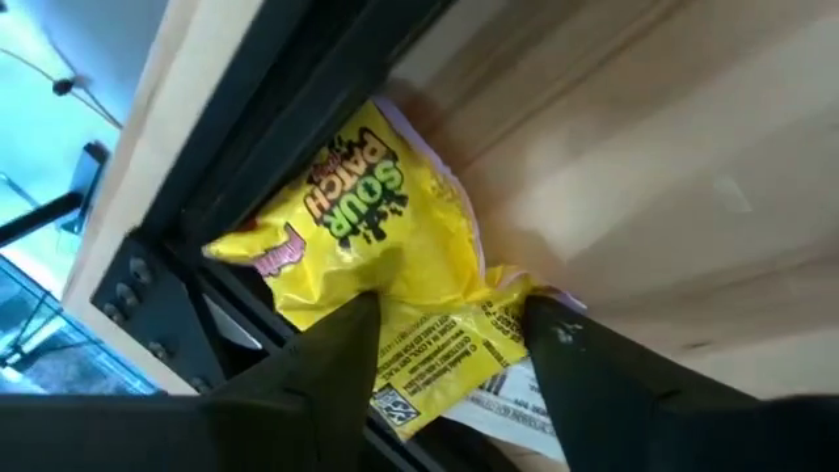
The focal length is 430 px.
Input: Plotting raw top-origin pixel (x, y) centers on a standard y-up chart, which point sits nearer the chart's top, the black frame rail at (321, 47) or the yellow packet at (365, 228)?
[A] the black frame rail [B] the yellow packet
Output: B
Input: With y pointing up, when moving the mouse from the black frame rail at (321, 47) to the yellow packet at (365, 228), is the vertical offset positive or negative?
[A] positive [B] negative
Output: B
